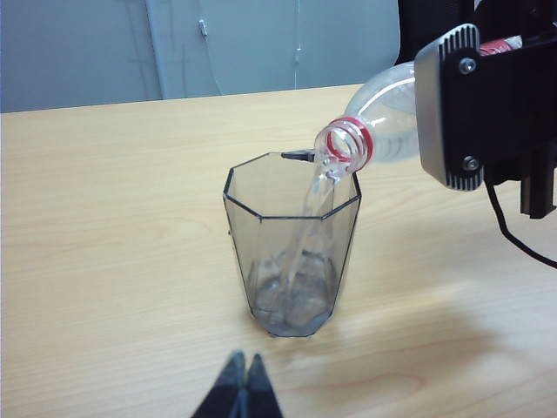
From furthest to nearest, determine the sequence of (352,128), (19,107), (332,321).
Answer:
(19,107)
(332,321)
(352,128)

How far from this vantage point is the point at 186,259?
0.328 metres

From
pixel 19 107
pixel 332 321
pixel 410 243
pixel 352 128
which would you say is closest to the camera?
pixel 352 128

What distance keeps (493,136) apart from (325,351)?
159 millimetres

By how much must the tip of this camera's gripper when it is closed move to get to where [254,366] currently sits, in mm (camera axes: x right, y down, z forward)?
(-10, 58, 150)

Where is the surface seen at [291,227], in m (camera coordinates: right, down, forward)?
(0.003, 0.009, 0.202)

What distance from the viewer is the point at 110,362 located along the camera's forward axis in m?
0.248

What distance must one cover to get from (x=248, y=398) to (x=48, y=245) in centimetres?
23.2

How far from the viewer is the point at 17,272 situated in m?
0.317

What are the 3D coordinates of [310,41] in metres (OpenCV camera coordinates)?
(0.107, -0.740, 1.739)

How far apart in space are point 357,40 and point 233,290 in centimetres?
172.5

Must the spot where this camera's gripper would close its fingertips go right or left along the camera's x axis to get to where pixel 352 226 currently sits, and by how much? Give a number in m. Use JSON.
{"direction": "right", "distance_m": 0.047}

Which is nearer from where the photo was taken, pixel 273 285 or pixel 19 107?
pixel 273 285

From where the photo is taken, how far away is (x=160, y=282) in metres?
0.306

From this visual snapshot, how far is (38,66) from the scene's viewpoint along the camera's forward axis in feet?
4.975

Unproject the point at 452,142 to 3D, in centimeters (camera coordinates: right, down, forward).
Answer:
(8.2, -3.3, 19.4)

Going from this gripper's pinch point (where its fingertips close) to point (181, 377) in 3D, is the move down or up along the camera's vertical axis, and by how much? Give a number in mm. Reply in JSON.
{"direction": "down", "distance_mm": 63}

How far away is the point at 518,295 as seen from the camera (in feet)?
0.963

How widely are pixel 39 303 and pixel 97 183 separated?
0.175 meters

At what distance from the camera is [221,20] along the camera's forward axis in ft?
5.327

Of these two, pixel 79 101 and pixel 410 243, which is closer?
pixel 410 243

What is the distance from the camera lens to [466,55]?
179mm

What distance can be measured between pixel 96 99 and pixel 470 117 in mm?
1750

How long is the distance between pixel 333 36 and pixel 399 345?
1.721 metres

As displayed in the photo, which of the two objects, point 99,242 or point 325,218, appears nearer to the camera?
point 325,218

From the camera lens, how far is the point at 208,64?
1.700 metres

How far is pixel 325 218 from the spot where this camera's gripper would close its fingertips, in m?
0.113
